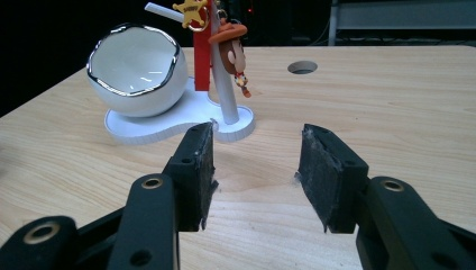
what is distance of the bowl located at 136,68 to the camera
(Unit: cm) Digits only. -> 38.5
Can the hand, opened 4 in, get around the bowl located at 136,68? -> no
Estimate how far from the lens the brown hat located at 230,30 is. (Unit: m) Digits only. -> 0.211
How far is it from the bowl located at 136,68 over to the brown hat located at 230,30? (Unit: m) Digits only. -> 0.233
